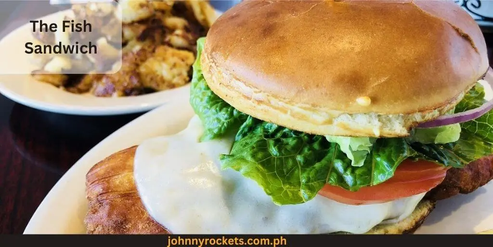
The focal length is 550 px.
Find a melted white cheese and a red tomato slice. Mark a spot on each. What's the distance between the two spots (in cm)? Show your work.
Melted white cheese: at (236, 197), depth ≈ 22.1 cm
Red tomato slice: at (393, 186), depth ≈ 21.2 cm
Offset across the image ≈ 6.0 cm
Depth offset = 22.1 - 21.2 = 0.9 cm
Straight-line distance = √(offset across the image² + depth offset²) = √(6.0² + 0.9²) = 6.1 cm
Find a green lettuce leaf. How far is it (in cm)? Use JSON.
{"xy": [305, 161], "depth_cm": 20.6}
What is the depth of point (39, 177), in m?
0.28
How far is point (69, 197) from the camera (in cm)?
24.5
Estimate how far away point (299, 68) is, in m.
0.19
